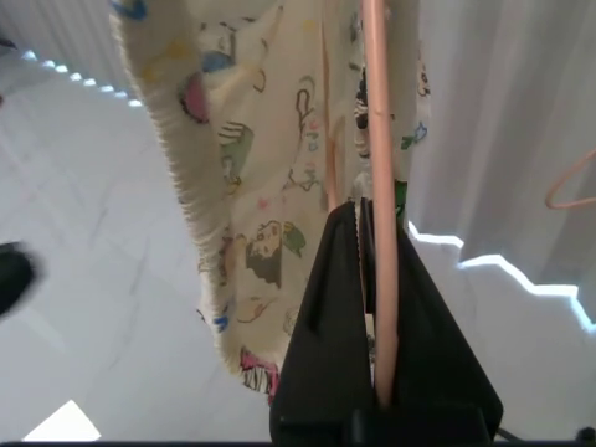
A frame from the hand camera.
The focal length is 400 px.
* **further back: the point at (52, 47) or the point at (71, 360):** the point at (52, 47)
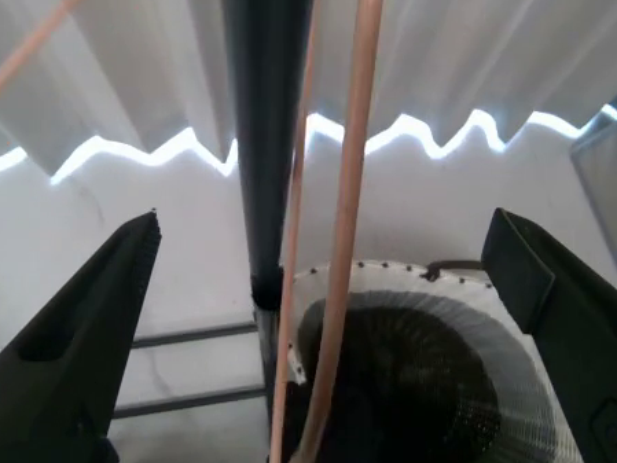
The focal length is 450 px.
* **further back: the point at (451, 150) or the point at (150, 54):** the point at (451, 150)
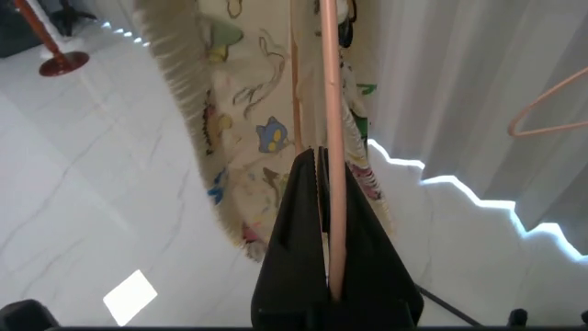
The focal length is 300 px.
* **further back: the point at (393, 119) or the point at (481, 270):** the point at (393, 119)
